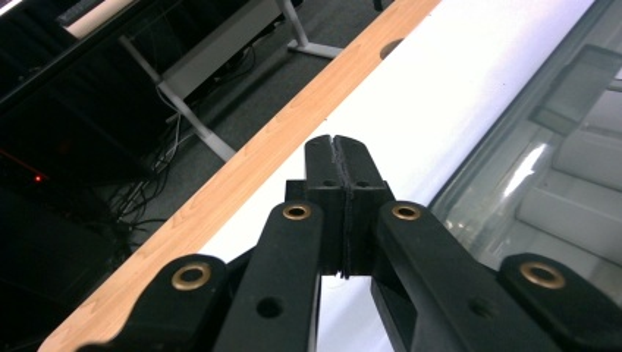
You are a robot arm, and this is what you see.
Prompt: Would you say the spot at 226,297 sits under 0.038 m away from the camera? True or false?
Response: false

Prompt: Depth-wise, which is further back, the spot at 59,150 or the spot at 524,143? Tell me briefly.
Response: It's the spot at 59,150.

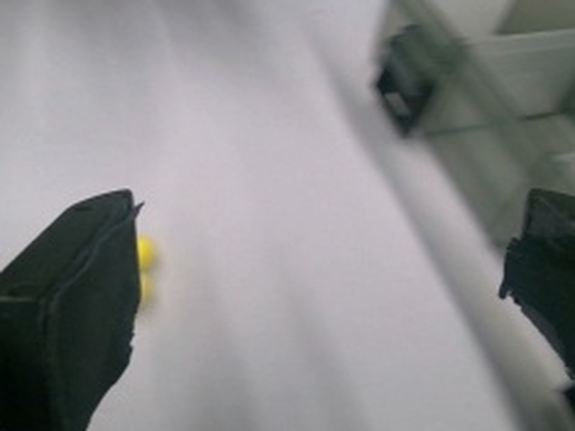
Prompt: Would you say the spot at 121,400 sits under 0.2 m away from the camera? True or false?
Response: true

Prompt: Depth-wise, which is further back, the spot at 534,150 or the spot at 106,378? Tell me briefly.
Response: It's the spot at 534,150.

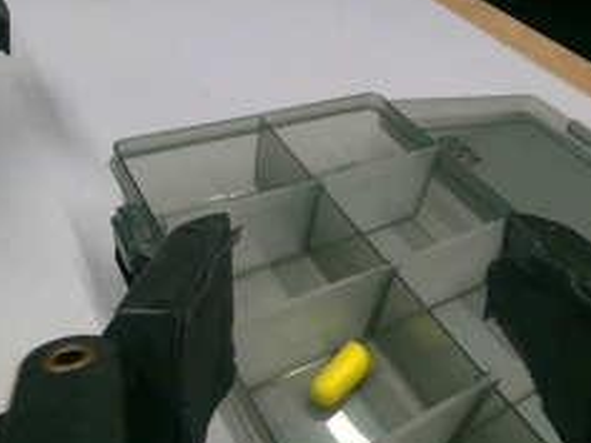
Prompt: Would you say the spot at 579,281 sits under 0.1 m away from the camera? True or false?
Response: true

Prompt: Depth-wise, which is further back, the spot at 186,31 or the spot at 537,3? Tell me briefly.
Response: It's the spot at 537,3.

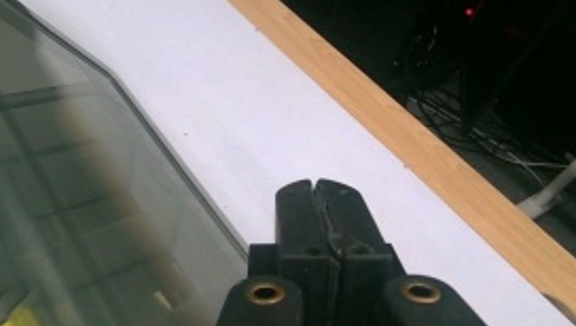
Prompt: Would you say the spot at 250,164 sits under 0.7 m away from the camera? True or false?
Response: true

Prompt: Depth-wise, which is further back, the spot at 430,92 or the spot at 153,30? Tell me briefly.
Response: It's the spot at 430,92.

